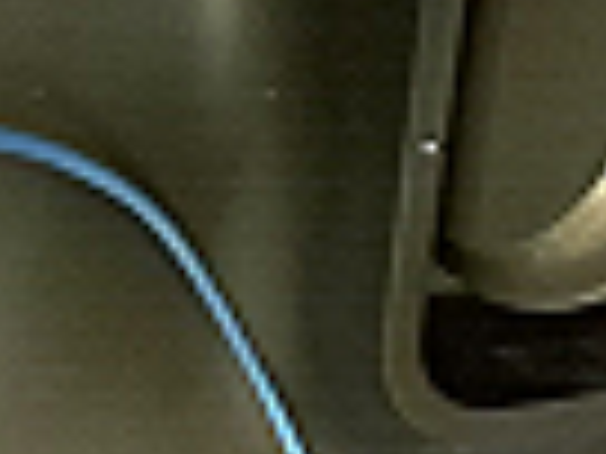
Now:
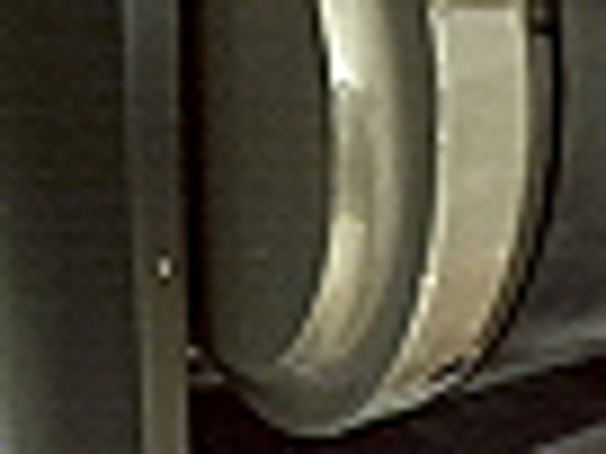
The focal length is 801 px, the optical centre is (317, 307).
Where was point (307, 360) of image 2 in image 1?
[578, 229]
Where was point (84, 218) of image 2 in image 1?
[353, 102]
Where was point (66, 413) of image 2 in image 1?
[307, 289]
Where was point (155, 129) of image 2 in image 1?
[444, 16]
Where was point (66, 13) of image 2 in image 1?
out of view
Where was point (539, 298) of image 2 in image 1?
out of view
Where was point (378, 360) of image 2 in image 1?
out of view
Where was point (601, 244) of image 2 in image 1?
out of view
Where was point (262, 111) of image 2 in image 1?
out of view
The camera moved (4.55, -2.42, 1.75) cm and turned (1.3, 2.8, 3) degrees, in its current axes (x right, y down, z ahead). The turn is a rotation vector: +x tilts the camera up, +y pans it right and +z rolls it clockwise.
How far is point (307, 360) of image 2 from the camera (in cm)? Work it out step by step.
Same point in image 1: (578, 229)
Lens distortion: small
Corrected for the turn = (578, 229) rotated by (-1.3, -2.8, -3) degrees = (531, 236)
Parallax in x = 531 - 307 = 224 px
Pixels from centre = 531 - 317 = 214 px
Depth = (focal length * move right - pixels from centre * move ahead) / parallax = (801 * 4.55 - 214 * 1.75) / 224 = (3644.55 - 374.5) / 224 = 3270.05 / 224 = 14.6 cm
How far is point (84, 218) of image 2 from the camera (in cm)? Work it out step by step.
Same point in image 1: (353, 102)
Lens distortion: small
Corrected for the turn = (353, 102) rotated by (-1.3, -2.8, -3) degrees = (304, 121)
Parallax in x = 304 - 84 = 220 px
Pixels from centre = 304 - 317 = -13 px
Depth = (focal length * move right - pixels from centre * move ahead) / parallax = (801 * 4.55 - (-13) * 1.75) / 220 = (3644.55 - (-22.75)) / 220 = 3667.3 / 220 = 16.7 cm
